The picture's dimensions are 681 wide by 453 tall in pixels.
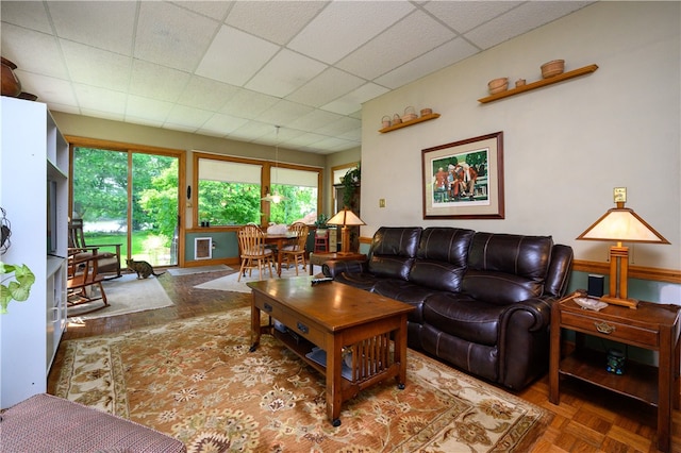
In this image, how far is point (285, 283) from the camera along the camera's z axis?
2492mm

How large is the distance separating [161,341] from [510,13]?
4004 millimetres

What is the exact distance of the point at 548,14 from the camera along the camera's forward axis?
2.39 meters

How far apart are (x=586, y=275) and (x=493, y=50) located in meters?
2.23

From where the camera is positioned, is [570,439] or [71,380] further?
[71,380]

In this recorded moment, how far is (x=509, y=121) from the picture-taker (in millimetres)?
2773

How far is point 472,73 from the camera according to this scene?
121 inches

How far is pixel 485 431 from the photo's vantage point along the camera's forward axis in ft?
5.05

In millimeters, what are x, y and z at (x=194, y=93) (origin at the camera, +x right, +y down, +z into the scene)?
(-2006, -1831, 4059)

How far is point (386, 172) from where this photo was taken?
4.02 m

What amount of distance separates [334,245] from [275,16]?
471 cm

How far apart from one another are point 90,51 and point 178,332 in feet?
9.82

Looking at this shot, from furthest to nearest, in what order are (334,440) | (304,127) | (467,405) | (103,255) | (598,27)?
1. (304,127)
2. (103,255)
3. (598,27)
4. (467,405)
5. (334,440)

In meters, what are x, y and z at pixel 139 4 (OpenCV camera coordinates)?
(-1.59, -1.75, 2.34)

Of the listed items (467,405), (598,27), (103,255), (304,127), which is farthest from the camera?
(304,127)

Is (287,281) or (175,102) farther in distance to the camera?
(175,102)

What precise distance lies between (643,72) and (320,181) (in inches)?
256

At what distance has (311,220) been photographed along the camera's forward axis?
780cm

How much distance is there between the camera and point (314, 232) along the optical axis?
25.1 ft

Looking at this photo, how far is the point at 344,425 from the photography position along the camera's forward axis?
1.57m

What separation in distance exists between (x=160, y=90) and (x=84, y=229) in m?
3.03

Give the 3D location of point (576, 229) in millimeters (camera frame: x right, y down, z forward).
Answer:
(1899, 21, 2385)
